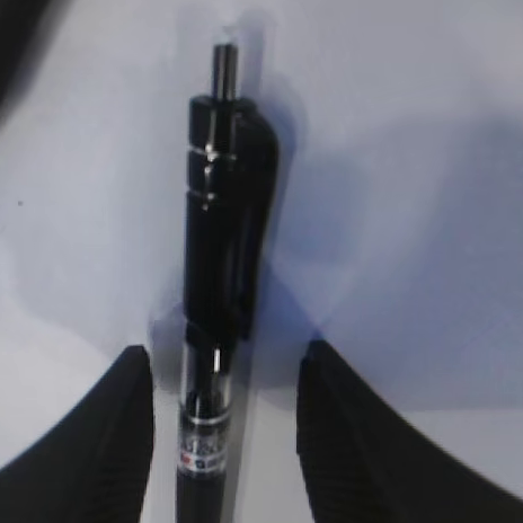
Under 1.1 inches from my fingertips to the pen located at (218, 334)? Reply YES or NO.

YES

